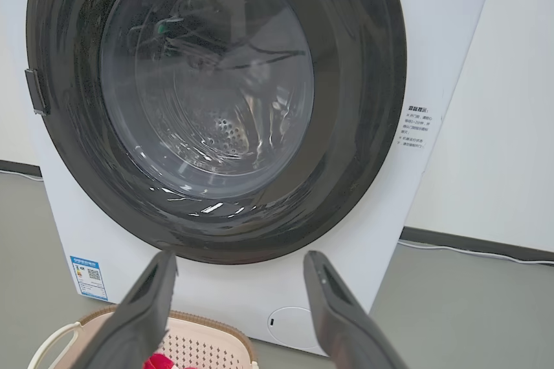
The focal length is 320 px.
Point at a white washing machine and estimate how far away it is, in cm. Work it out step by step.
Pixel: (213, 166)
Endpoints: (41, 163), (426, 163)
Apparent span = 426 - 41 = 385 px
Real span ≈ 56.2 cm
Depth = focal length · real span / apparent span = 320 · 56.2 / 385 = 46.7 cm
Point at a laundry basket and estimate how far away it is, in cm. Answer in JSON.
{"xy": [207, 346], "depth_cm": 50.3}
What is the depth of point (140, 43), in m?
0.397
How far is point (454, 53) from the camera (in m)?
0.311
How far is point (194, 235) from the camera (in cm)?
46.3
